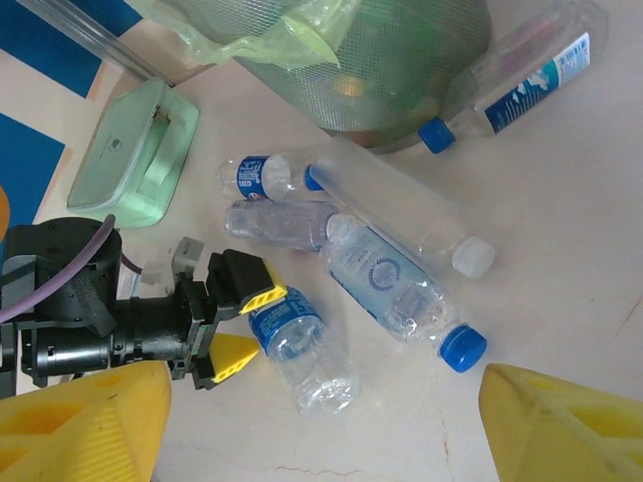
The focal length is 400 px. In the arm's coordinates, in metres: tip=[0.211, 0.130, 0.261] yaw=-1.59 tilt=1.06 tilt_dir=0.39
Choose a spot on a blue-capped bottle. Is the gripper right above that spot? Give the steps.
Blue-capped bottle: pixel (302, 346)
Spot straight below the gripper: (527, 418)
Error right in the picture: about -0.175 m
Error up in the picture: about 0.064 m
Picture right, in the arm's axes = (cos(yaw), sin(yaw)) = (cos(-1.59), sin(-1.59)) = (-0.019, -1.000)
Picture up, in the arm's axes = (-sin(yaw), cos(yaw)) = (1.000, -0.019)
Move = error right * picture right + error up * picture up = -0.175 * (-0.019, -1.000) + 0.064 * (1.000, -0.019) = (0.067, 0.174) m
Goal = tip + move = (0.211, 0.130) + (0.067, 0.174) = (0.278, 0.304) m
Distance to move = sqrt(0.067^2 + 0.174^2) = 0.186 m
Lined up (within 0.02 m)? 0.186 >= 0.02, so no
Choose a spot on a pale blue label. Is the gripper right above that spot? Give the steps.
Pale blue label: pixel (570, 62)
Spot straight below the gripper: (527, 418)
Error right in the picture: about 0.092 m
Error up in the picture: about 0.260 m
Picture right, in the arm's axes = (cos(yaw), sin(yaw)) = (cos(-1.59), sin(-1.59)) = (-0.019, -1.000)
Picture up, in the arm's axes = (-sin(yaw), cos(yaw)) = (1.000, -0.019)
Move = error right * picture right + error up * picture up = 0.092 * (-0.019, -1.000) + 0.260 * (1.000, -0.019) = (0.258, -0.097) m
Goal = tip + move = (0.211, 0.130) + (0.258, -0.097) = (0.469, 0.033) m
Distance to move = sqrt(0.258^2 + (-0.097)^2) = 0.276 m
Lined up (within 0.02 m)? 0.276 >= 0.02, so no
